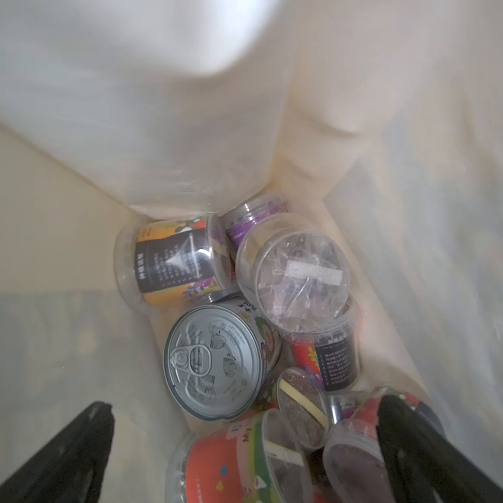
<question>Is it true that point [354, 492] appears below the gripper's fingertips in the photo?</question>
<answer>yes</answer>
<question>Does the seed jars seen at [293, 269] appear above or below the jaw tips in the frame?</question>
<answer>above</answer>
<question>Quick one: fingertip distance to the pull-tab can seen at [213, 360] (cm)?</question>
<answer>11.8</answer>
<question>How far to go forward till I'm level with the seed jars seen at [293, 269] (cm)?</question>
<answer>10.7</answer>
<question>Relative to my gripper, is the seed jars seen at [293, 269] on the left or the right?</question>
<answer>right</answer>
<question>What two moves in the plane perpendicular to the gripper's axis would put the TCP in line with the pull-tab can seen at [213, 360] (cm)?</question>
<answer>left: 2.5, down: 7.1</answer>
